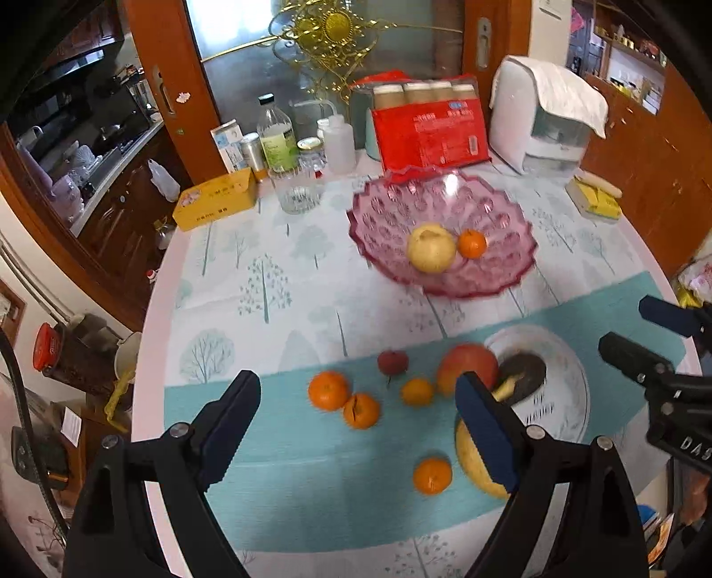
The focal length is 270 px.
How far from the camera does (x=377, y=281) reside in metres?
0.390

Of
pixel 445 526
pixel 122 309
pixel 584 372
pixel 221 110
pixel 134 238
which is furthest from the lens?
pixel 134 238

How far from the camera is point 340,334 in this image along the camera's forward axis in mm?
351

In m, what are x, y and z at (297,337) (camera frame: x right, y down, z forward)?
(-0.075, 0.047, 0.353)

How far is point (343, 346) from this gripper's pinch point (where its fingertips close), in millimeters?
213

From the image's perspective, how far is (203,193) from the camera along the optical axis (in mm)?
492

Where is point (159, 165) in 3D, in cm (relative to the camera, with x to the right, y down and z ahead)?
(-122.6, -85.9, 123.9)

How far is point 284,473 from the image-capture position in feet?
0.856

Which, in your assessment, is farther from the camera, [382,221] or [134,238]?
[134,238]

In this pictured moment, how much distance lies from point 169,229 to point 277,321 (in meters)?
1.468

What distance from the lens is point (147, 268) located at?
3.950 feet

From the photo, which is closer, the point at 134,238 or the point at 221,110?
the point at 221,110

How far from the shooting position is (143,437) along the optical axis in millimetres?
279

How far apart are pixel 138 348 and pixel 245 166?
3.578ft

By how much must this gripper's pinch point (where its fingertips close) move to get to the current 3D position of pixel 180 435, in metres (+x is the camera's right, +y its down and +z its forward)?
(-0.054, 0.007, -0.065)

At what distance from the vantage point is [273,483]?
25.4 cm

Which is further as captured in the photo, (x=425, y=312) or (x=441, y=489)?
(x=425, y=312)

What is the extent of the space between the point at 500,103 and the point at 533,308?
0.493 m

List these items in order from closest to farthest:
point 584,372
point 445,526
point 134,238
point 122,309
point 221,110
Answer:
point 445,526 → point 584,372 → point 221,110 → point 122,309 → point 134,238

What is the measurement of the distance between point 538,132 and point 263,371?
69.7 centimetres

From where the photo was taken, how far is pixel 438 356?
0.324m

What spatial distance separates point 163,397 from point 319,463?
0.821 feet

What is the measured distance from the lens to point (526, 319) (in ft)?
1.106

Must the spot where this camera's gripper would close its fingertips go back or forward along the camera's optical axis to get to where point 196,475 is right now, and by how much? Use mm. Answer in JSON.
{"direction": "back", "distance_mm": 75}

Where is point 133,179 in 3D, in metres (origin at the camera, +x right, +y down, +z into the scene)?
(-1.267, -0.698, 1.067)

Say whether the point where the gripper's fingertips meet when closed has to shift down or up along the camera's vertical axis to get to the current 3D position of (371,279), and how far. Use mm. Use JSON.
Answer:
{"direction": "up", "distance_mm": 66}

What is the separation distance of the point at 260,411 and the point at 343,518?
0.162 metres
